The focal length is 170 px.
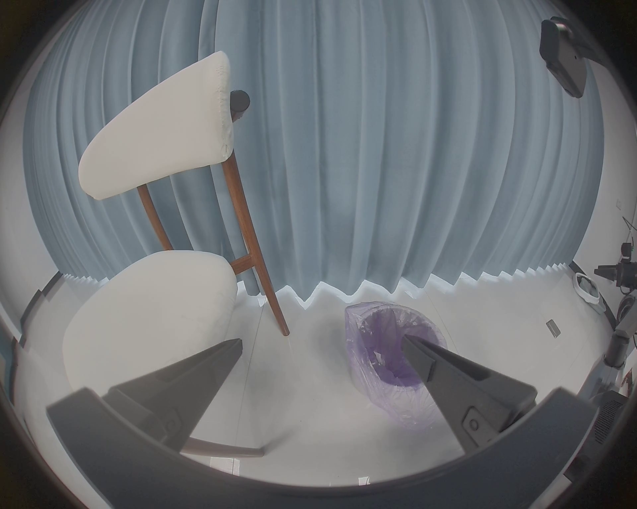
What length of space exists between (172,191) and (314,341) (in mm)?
717

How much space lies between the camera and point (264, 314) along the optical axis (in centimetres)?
68.5

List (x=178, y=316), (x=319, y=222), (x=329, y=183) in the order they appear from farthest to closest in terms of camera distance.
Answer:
(x=319, y=222) > (x=329, y=183) > (x=178, y=316)

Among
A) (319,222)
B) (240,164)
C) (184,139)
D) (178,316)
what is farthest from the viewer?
(319,222)

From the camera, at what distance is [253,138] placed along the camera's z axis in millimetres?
422

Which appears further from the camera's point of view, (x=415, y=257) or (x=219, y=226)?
(x=415, y=257)

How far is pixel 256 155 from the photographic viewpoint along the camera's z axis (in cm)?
45.9

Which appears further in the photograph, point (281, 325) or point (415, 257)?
point (415, 257)

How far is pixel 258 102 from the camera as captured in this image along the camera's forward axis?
0.382 m

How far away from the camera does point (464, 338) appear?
1.791 feet

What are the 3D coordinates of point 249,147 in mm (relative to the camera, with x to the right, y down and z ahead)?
(-201, -314, 426)

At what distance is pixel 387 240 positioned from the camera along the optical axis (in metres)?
0.628

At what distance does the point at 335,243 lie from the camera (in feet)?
2.065

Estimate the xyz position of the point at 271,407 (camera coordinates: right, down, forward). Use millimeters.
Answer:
(-144, 464, 405)

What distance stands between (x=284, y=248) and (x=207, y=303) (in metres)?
0.468

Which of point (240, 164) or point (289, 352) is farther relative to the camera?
point (289, 352)

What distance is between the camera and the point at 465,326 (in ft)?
1.927

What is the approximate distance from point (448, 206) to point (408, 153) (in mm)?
239

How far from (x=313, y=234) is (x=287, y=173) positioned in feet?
0.820

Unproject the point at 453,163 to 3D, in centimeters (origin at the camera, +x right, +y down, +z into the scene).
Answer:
(44.2, -30.5, 43.2)

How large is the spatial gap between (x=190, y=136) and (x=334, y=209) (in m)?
0.465

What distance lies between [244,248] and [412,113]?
69.6 cm

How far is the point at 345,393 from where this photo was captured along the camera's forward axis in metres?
0.439
